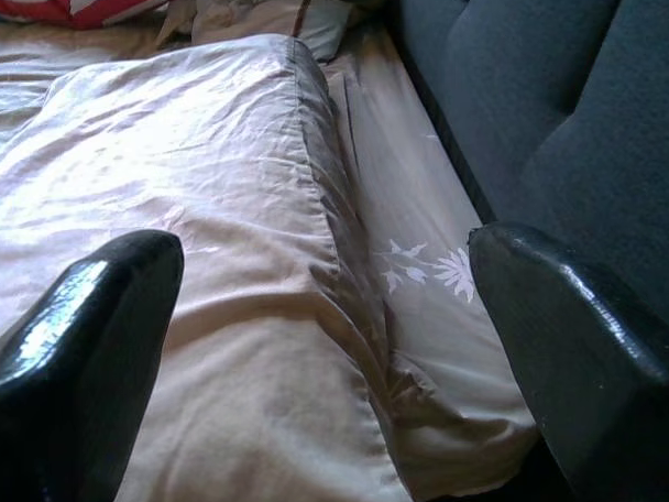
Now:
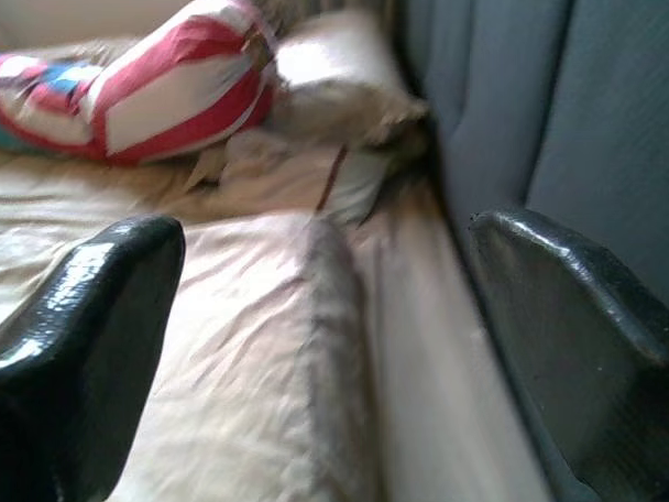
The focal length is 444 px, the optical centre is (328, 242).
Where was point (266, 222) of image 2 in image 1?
[249, 40]
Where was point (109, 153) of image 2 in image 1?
[73, 11]
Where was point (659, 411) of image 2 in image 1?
on the gripper
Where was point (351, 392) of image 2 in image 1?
[334, 148]
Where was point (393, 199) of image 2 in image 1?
[356, 44]
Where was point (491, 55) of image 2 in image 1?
out of view
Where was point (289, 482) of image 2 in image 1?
[296, 174]
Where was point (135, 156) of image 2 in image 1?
[101, 13]
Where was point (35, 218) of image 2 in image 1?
[10, 75]
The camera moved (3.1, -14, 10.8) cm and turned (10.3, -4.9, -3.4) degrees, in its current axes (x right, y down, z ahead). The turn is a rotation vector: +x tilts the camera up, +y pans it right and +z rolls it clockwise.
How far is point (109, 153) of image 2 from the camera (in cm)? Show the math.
Same point in image 1: (73, 11)
Lens distortion: small
With the camera's turn undone = (73, 11) rotated by (-10.3, 4.9, 3.4) degrees = (147, 100)
Parallax in y = 100 − 153 = -53 px
Pixels from centre = 100 − 242 = -142 px
Depth = (focal length × move down − pixels from centre × move ahead) ÷ parallax = (444 × (-14) − (-142) × 10.8) ÷ (-53) = (-6216 − (-1533.6)) ÷ (-53) = -4682.4 ÷ (-53) = 88.3 cm
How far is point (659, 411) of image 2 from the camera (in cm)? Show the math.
Same point in image 1: it moves with the camera, so can't triangulate
Depth ≈ 5.7 cm
